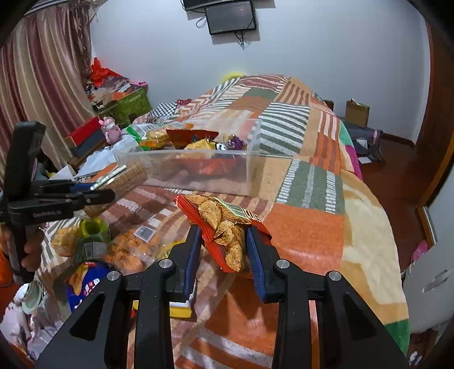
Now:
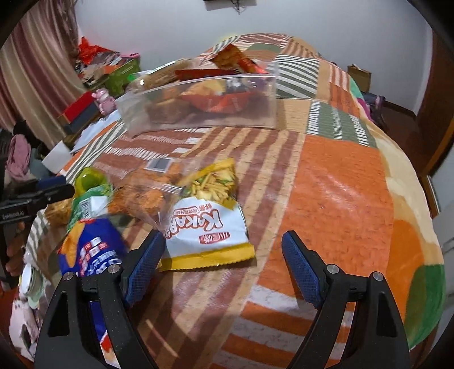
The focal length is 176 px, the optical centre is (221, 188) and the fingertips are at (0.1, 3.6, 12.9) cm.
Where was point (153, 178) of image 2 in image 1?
[137, 244]
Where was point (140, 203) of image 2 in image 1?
[123, 264]
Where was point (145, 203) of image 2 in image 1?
[127, 265]
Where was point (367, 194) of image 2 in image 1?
[316, 265]
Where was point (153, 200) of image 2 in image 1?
[133, 264]
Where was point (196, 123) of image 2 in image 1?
[182, 185]
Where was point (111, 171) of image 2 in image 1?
[109, 218]
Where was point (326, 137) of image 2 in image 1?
[293, 206]
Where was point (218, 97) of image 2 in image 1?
[208, 161]
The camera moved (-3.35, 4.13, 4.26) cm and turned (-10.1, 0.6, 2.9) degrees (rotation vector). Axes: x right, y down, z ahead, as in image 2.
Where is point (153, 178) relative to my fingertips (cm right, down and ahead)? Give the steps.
In image 1: (137, 244)
Lens distortion: too large to triangulate
Depth by eye ≈ 14.5 cm
Right of the camera ≈ -6.0 cm
Down from the camera ≈ -0.9 cm
Offset = (right, down, depth) - fingertips = (-6.0, -0.9, 14.5) - (0.1, 3.6, 12.9) = (-6.1, -4.5, 1.6) cm
Between the fingers? no
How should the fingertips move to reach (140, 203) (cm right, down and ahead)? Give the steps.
In image 1: (123, 264)
Lens distortion: too large to triangulate
Depth by eye ≈ 12.8 cm
Right of the camera ≈ -6.4 cm
Down from the camera ≈ 1.2 cm
Offset = (right, down, depth) - fingertips = (-6.4, 1.2, 12.8) - (0.1, 3.6, 12.9) = (-6.5, -2.4, -0.1) cm
Between the fingers? no
